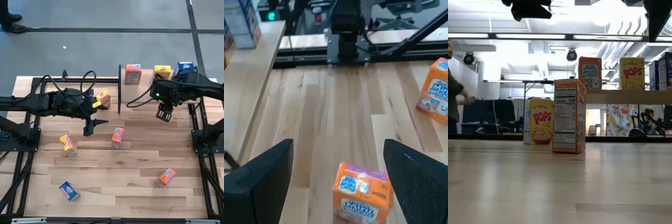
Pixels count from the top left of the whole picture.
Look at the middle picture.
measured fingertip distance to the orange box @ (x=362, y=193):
6 inches.
